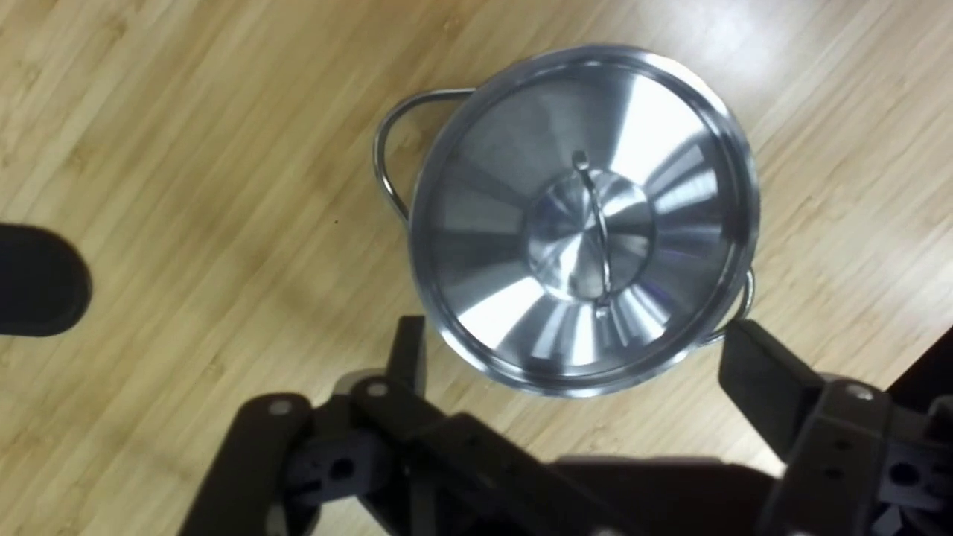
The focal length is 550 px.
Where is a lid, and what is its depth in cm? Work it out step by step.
Location: (584, 214)
Edge pixels: (584, 46), (584, 395)
Apparent size = 395 - 46 = 349 px
Physical size ≈ 11.6 cm
Distance = focal length × physical size / apparent size = 550 × 11.6 / 349 = 18.3 cm
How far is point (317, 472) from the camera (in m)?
0.111
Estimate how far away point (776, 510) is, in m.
0.074
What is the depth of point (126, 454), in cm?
25.0
